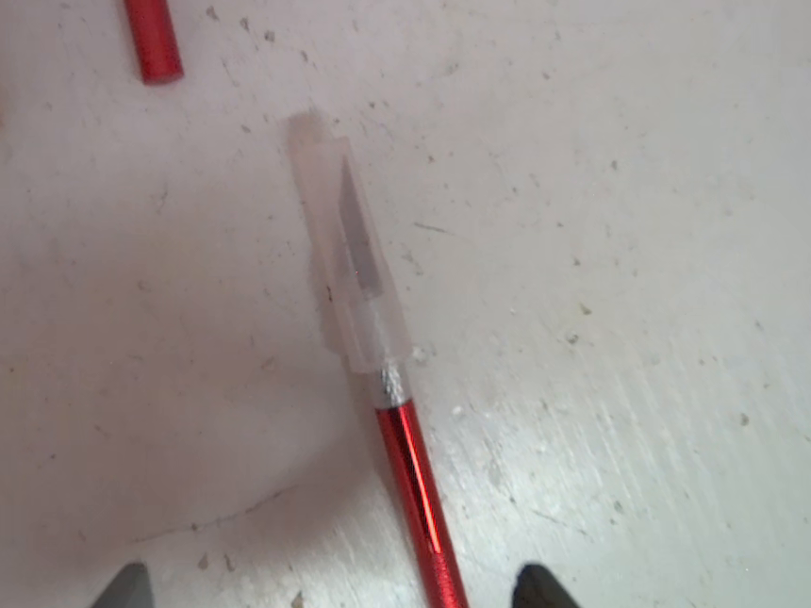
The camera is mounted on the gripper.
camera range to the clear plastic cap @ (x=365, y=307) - 0.12 m.
